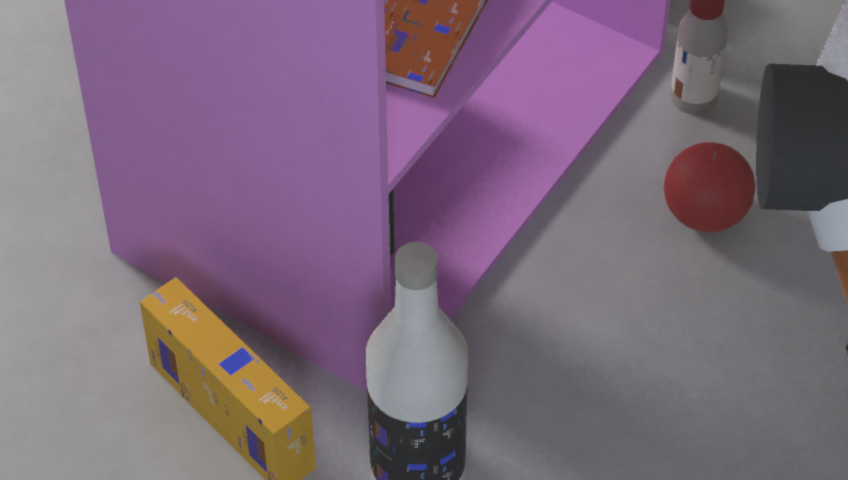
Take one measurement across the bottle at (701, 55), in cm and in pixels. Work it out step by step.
Physical span ≈ 4.4 cm
Endpoints: (675, 52), (723, 59)
Apparent span = √((723 - 675)² + (59 - 52)²) = 49 px
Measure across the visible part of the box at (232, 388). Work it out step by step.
Physical span ≈ 19.5 cm
Endpoints: (143, 299), (314, 469)
Apparent span = √((314 - 143)² + (469 - 299)²) = 241 px
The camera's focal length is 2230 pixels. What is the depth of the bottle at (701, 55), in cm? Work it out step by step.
Distance from the camera = focal length · physical span / apparent span = 2230 · 4.4 / 49 = 200.2 cm
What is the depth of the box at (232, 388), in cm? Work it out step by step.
Distance from the camera = focal length · physical span / apparent span = 2230 · 19.5 / 241 = 180.4 cm
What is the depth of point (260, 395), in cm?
174.3
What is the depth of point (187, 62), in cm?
165.7
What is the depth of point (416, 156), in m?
1.661
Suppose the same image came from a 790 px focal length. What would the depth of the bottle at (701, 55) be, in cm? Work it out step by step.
Distance from the camera = focal length · physical span / apparent span = 790 · 4.4 / 49 = 70.9 cm
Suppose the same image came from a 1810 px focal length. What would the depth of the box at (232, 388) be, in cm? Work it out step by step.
Distance from the camera = focal length · physical span / apparent span = 1810 · 19.5 / 241 = 146.5 cm
